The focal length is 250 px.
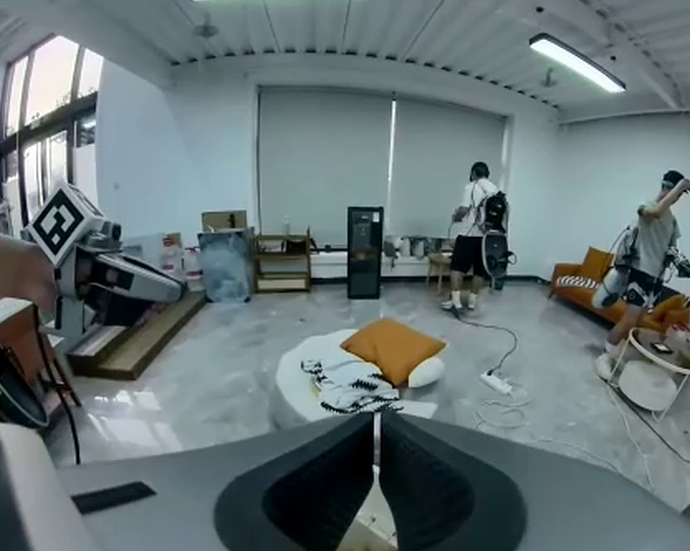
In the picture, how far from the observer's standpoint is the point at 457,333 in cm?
210.8

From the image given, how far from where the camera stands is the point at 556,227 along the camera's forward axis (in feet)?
10.38

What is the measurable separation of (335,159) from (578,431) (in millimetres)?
3650

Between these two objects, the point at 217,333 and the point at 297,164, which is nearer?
the point at 217,333

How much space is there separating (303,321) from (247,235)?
1.22m

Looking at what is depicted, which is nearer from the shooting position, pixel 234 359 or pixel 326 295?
pixel 234 359

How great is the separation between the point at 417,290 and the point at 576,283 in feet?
6.96

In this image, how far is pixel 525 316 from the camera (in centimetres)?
235.9

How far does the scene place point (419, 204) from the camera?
133.81 inches

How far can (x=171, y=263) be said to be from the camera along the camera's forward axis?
9.358ft

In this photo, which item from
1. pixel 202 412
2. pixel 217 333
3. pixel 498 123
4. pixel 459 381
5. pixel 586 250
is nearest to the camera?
pixel 202 412

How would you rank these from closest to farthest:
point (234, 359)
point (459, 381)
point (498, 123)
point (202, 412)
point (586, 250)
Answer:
point (202, 412) → point (459, 381) → point (234, 359) → point (586, 250) → point (498, 123)

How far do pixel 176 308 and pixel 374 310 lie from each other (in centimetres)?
211.2

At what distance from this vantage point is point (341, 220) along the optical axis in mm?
3418

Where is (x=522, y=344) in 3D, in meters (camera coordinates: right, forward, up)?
(1.566, 1.846, -0.610)

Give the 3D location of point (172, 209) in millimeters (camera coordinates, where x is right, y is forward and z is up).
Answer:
(-2295, 3058, 892)

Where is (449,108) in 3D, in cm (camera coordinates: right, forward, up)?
(139.9, 304.0, 241.2)

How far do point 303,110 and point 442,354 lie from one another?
10.883 ft

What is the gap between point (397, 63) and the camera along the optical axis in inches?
104.14

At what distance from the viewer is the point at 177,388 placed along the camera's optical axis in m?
1.49

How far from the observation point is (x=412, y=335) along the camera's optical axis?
142.8 centimetres

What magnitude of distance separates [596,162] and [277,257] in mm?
4595
